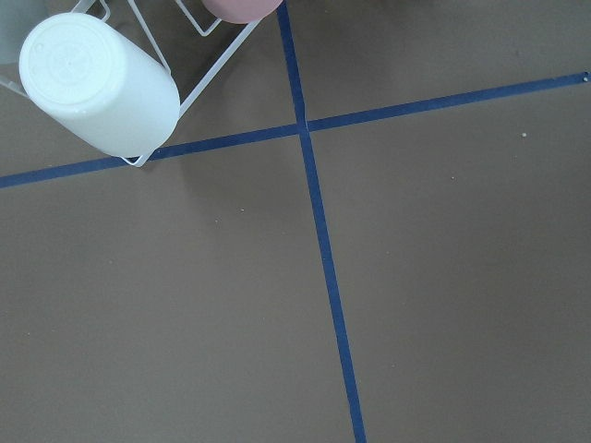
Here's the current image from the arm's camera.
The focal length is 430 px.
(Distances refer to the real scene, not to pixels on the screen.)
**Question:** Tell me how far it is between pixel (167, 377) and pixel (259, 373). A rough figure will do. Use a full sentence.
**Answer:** Between pixel (167, 377) and pixel (259, 373), the distance is 8 cm.

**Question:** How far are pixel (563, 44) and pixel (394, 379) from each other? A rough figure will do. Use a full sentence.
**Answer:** Taking depth into account, pixel (563, 44) and pixel (394, 379) are 34 cm apart.

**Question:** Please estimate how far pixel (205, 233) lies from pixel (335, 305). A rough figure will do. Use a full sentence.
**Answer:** Pixel (335, 305) lies at a distance from pixel (205, 233) of about 14 cm.

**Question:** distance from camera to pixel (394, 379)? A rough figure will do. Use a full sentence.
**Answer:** In camera coordinates, pixel (394, 379) has a depth of 39 cm.

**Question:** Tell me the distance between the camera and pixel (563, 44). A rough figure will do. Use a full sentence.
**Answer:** In camera coordinates, pixel (563, 44) has a depth of 39 cm.

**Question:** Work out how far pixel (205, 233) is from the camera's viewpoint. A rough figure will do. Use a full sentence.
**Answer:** From the viewpoint of this photo, pixel (205, 233) is 39 cm away.

